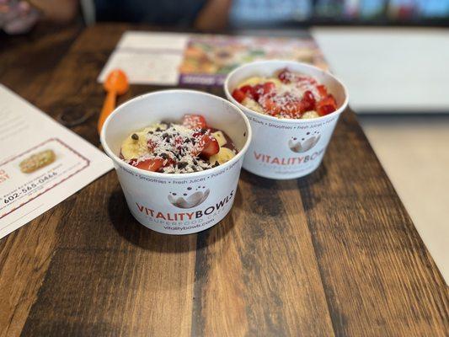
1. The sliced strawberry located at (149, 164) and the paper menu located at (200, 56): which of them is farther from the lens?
the paper menu
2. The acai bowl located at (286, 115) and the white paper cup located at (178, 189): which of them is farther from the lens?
the acai bowl
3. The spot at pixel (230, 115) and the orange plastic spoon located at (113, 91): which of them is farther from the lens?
the orange plastic spoon located at (113, 91)
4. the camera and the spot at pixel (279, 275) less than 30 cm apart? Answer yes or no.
no
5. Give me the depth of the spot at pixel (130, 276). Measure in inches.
about 17.4 in
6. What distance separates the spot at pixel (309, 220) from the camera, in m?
about 0.487 m
